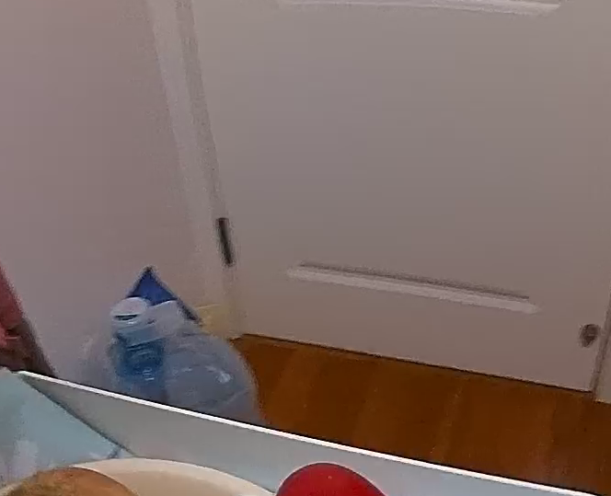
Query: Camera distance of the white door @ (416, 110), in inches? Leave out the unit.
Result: 42.7
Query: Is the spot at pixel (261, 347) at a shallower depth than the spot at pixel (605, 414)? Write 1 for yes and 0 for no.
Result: 0
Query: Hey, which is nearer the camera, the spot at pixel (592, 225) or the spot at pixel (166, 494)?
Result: spot at pixel (166, 494)
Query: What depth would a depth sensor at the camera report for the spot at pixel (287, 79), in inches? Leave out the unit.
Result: 44.7
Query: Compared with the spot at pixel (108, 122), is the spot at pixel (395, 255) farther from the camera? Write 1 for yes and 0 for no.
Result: 1
